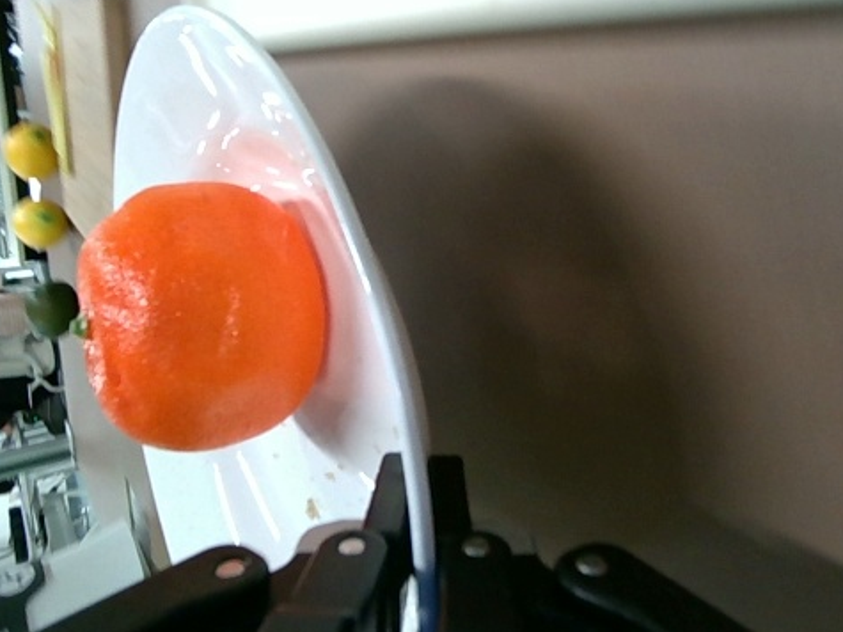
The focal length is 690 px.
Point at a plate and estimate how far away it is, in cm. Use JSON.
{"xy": [212, 110], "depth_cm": 21.3}
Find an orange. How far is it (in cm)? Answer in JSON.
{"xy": [199, 281], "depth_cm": 17.4}
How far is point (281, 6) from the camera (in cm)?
28.1
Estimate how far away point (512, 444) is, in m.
0.192
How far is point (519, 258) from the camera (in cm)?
18.1
